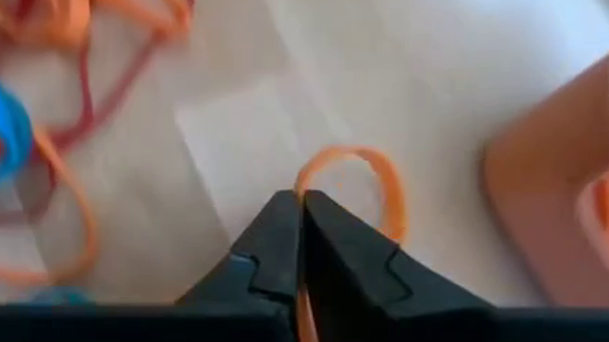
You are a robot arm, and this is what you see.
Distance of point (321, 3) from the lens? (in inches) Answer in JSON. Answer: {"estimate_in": 6.6}
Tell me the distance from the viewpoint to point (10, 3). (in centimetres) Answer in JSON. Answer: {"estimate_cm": 12.0}
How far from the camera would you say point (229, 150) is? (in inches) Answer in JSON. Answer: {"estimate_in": 5.5}
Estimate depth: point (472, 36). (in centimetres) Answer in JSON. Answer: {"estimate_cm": 19.0}
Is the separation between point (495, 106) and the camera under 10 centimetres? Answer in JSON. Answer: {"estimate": false}
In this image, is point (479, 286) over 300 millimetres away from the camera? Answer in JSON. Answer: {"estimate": false}
